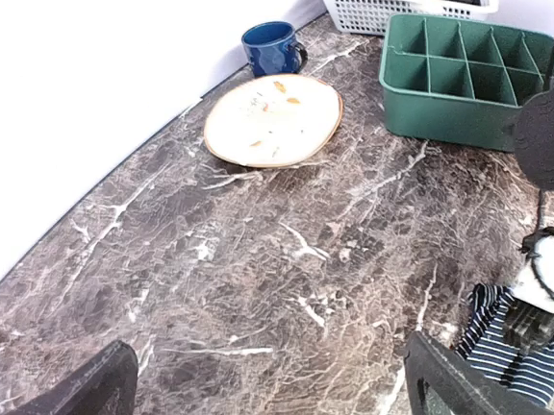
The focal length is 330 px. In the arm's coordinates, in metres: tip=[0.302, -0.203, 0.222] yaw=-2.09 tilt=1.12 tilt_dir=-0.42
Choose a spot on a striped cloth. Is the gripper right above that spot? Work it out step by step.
Striped cloth: at (487, 348)
Going straight down, the gripper lands at: (317, 394)
Error right in the image: about 0.162 m
Error up in the image: about 0.013 m
Image right, in the arm's axes = (cos(yaw), sin(yaw)) = (cos(-2.09), sin(-2.09)) = (-0.496, -0.868)
Image up, in the arm's axes = (-sin(yaw), cos(yaw)) = (0.868, -0.496)
Move = error right * image right + error up * image up = 0.162 * (-0.496, -0.868) + 0.013 * (0.868, -0.496) = (-0.069, -0.147) m
New position = tip + move = (0.302, -0.203) + (-0.069, -0.147) = (0.233, -0.350) m
Length of the move = sqrt((-0.069)^2 + (-0.147)^2) = 0.162 m
Lined up (within 0.02 m)? 0.162 >= 0.02, so no
